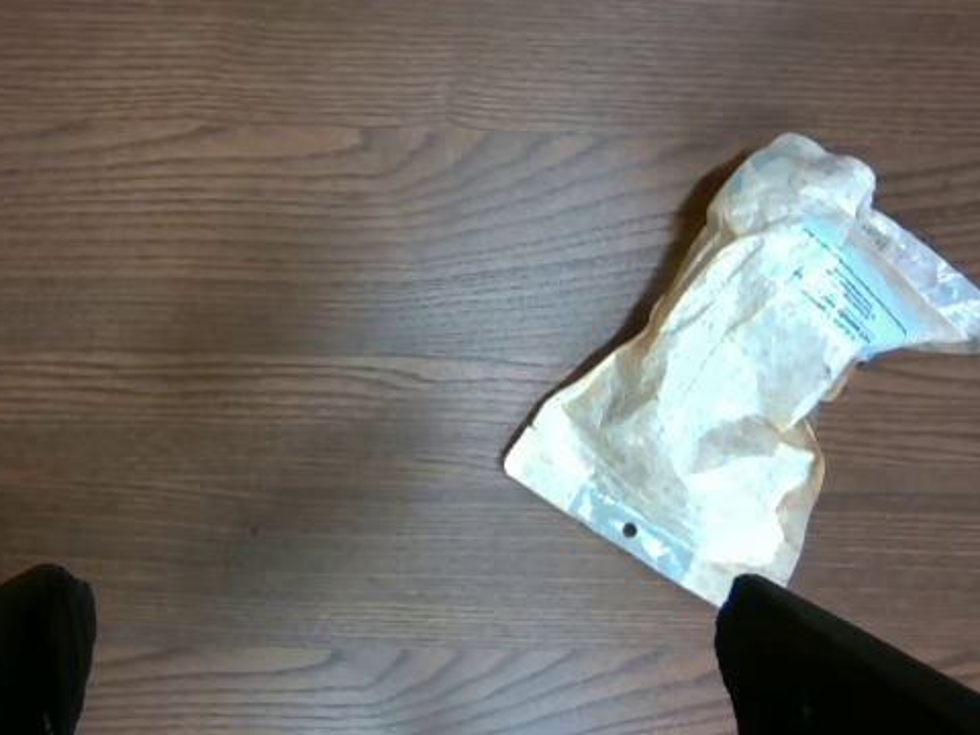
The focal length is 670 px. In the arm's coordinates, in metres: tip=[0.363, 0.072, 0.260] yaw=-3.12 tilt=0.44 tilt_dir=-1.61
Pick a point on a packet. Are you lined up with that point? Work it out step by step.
Packet: pixel (666, 450)
Going straight down, the gripper lands at: (382, 424)
Error right in the image ≈ 0.142 m
Error up in the image ≈ -0.008 m
Image right, in the arm's axes = (cos(yaw), sin(yaw)) = (cos(-3.12), sin(-3.12)) = (-1.000, -0.022)
Image up, in the arm's axes = (-sin(yaw), cos(yaw)) = (0.022, -1.000)
Move = error right * image right + error up * image up = 0.142 * (-1.000, -0.022) + (-0.008) * (0.022, -1.000) = (-0.142, 0.005) m
New position = tip + move = (0.363, 0.072) + (-0.142, 0.005) = (0.221, 0.077) m
Distance to move = sqrt((-0.142)^2 + 0.005^2) = 0.142 m
Lined up (within 0.02 m)? 0.142 >= 0.02, so no
